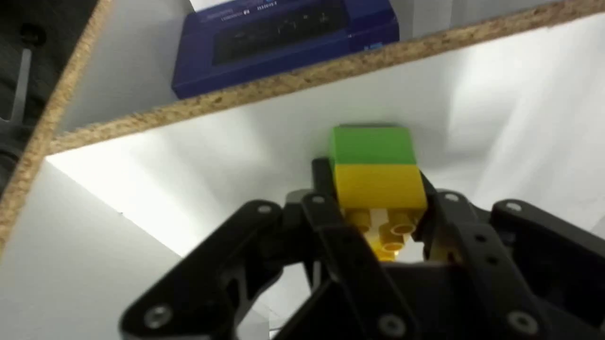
the lego bricks @ (380, 186) depth (cm): 13.4
camera-to-spot at (159, 275) distance (cm): 21.0
the spot at (268, 270) depth value (cm): 11.9
the spot at (388, 126) camera range (cm): 15.5
the spot at (512, 245) distance from lens (cm): 11.6
the spot at (241, 306) camera depth (cm): 8.9
depth of the spot at (430, 324) (cm): 7.6
